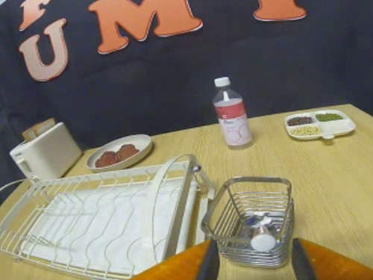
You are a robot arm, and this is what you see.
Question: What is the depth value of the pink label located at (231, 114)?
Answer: 0.485 m

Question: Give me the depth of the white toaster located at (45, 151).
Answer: 0.615 m

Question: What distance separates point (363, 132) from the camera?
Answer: 0.433 m

